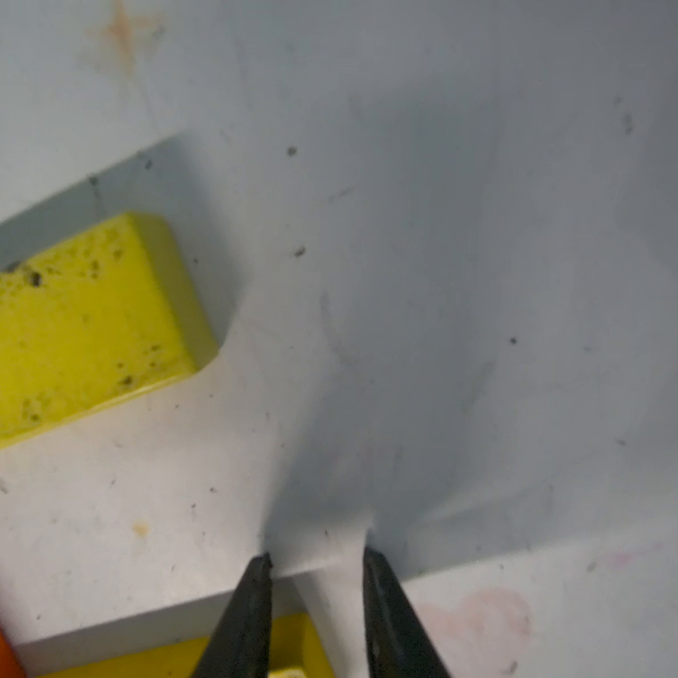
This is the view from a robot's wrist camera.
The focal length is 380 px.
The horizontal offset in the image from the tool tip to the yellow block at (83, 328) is 4.2 cm left.
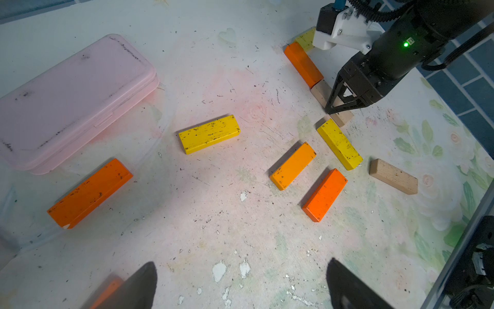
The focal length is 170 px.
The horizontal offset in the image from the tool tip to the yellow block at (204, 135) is 5.5 cm left.
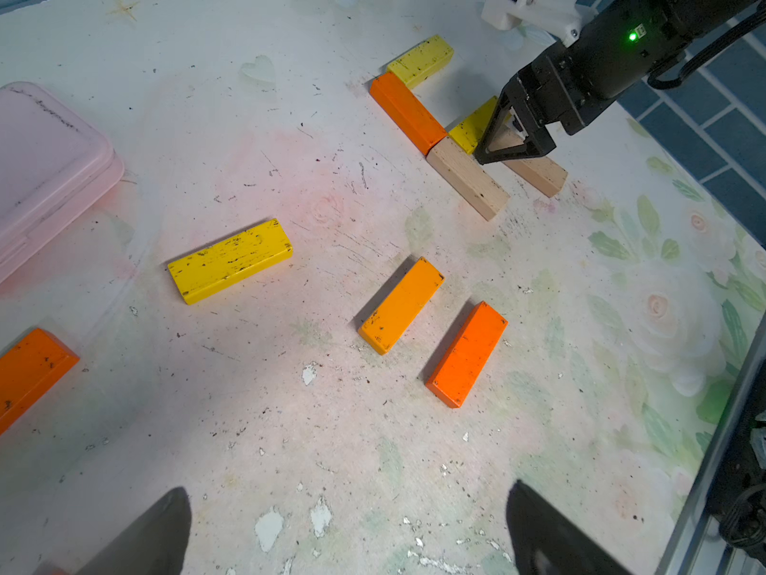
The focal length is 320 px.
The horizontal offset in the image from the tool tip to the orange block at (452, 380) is 8.3 cm right.
